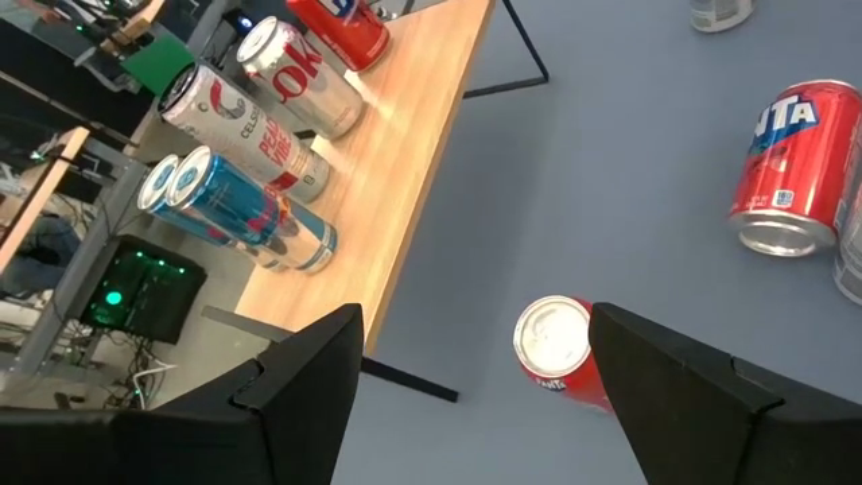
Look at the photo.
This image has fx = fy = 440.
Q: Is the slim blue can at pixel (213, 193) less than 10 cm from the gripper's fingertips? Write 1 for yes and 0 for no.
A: 0
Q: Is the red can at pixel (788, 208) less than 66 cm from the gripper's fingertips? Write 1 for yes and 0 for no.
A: 1
